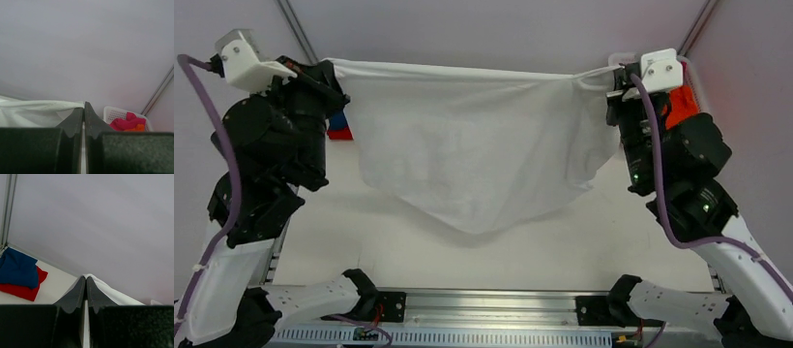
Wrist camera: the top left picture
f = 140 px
Relative to the camera, pixel x=148, y=52 sits at a depth of 63.0cm.
Relative to the camera, the orange t-shirt seen at x=139, y=127 sits at a depth of 73.6cm.
Relative to the camera, the pink t-shirt seen at x=127, y=122 sits at a depth of 75.5cm.
Relative to the camera, pixel x=50, y=32 sits at a depth of 60.8cm.
Relative to the camera, pixel x=41, y=37 sits at a depth of 62.3cm.
Relative to the camera, pixel x=20, y=87 sits at a depth of 78.5cm.
The depth at pixel x=63, y=69 is 70.5cm.
The distance between the lens and pixel x=27, y=8 is 56.3cm.
